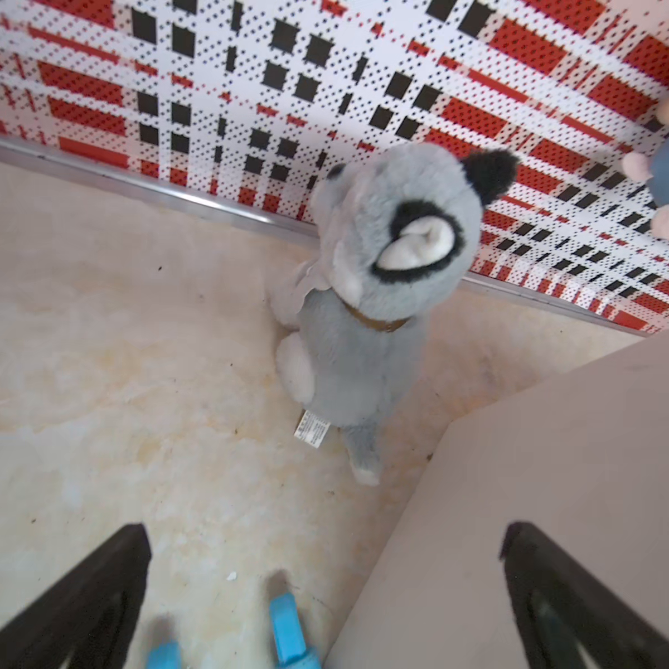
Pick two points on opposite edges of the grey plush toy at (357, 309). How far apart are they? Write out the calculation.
Real span ~ 21.9 cm
Edge pixels: (311, 412), (432, 145)
Span in the image = sqrt((432 - 311)**2 + (412 - 145)**2) = 293 px
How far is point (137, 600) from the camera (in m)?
0.091
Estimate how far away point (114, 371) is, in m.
0.319
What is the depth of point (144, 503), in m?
0.287
